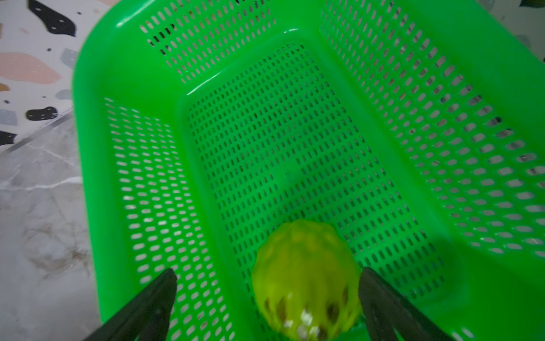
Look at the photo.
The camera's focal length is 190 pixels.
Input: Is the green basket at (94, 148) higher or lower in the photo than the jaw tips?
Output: In the photo, the green basket at (94, 148) appears higher than the jaw tips.
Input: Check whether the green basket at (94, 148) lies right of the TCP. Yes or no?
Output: No
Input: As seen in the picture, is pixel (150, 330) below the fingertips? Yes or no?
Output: Yes.
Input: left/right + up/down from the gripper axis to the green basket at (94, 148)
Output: It's 0.130 m left and 0.035 m up in the gripper's frame.
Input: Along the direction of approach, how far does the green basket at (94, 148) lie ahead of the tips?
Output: Roughly 0.076 m ahead of the tips.
